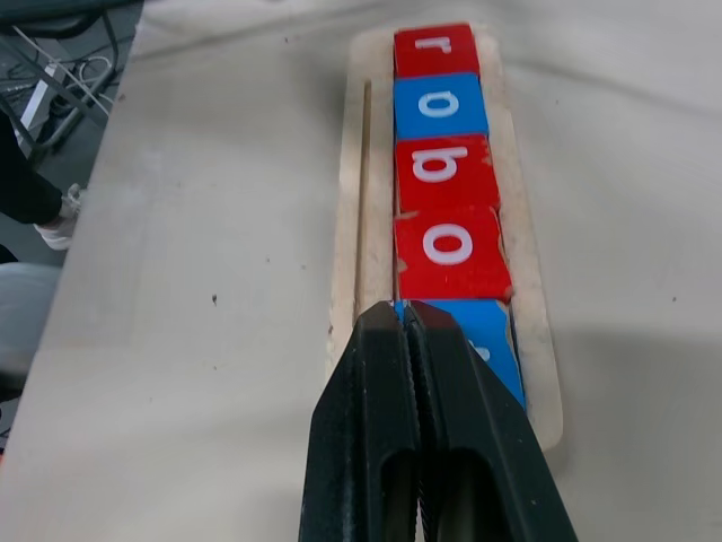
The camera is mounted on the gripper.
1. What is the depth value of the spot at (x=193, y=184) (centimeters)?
17.5 cm.
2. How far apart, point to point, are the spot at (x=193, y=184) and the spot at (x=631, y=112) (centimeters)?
17.1 cm.
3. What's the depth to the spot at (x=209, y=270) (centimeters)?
15.4 cm.
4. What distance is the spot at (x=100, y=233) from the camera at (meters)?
0.170 m.
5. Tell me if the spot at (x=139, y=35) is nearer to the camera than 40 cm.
Yes.
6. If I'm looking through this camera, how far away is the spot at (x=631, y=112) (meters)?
0.168 m.
